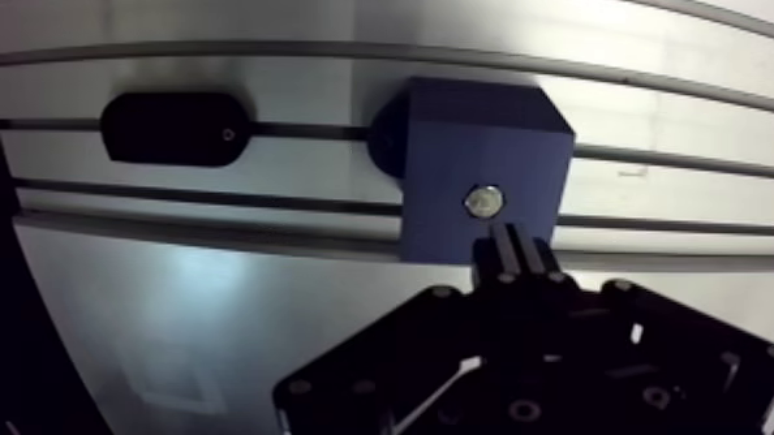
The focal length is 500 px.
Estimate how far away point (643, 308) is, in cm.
11.9
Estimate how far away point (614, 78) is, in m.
0.276
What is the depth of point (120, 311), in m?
0.346
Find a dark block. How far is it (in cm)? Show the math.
Location: (490, 136)
Opposite edges: (405, 169), (565, 179)
Size in pixels = √((565 - 405)² + (179 - 169)²) = 160 px
Physical size ≈ 7.3 cm
Distance = focal length × physical size / size in pixels = 500 × 7.3 / 160 = 22.8 cm
